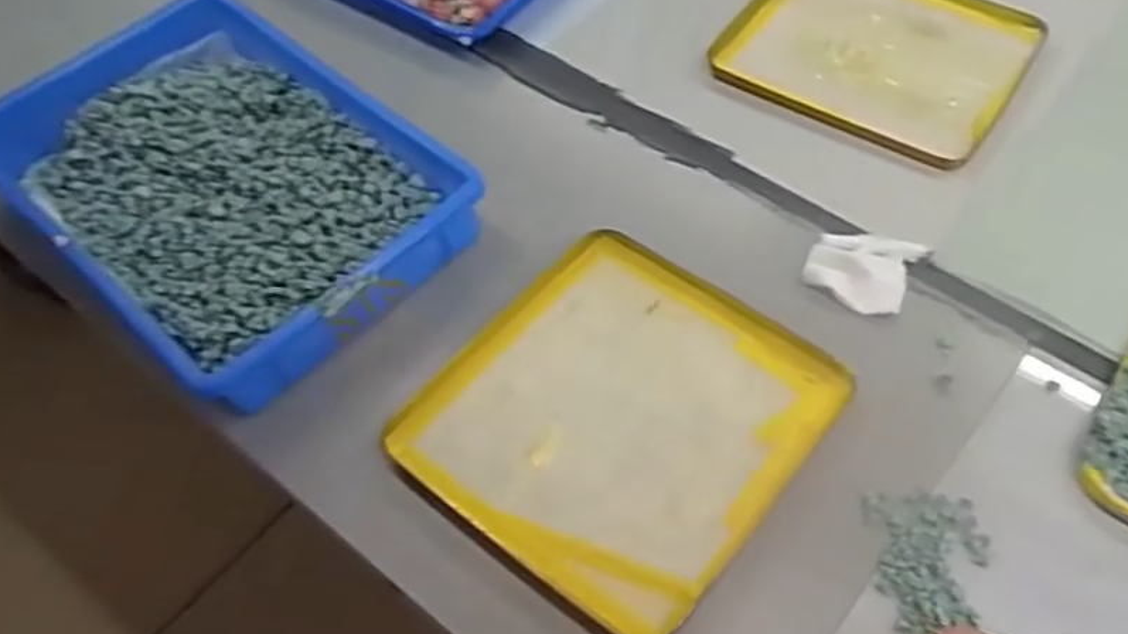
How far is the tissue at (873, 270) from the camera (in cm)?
63.2
